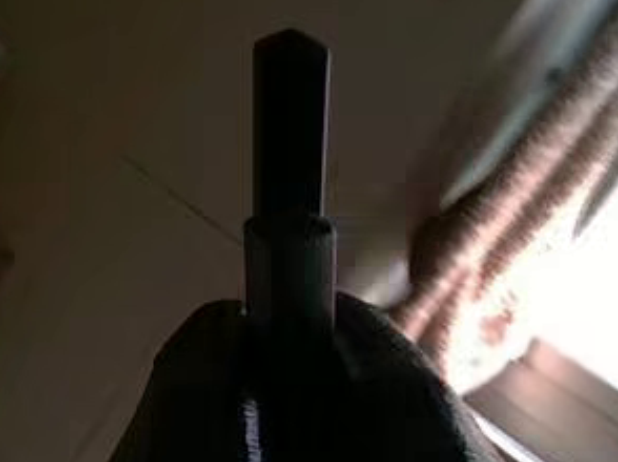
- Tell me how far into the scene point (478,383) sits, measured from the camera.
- about 0.551 m
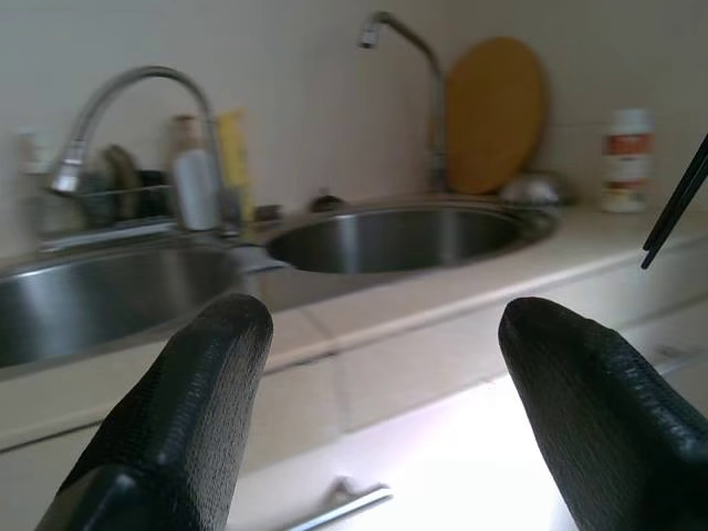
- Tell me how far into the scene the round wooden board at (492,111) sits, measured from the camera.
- about 0.796 m
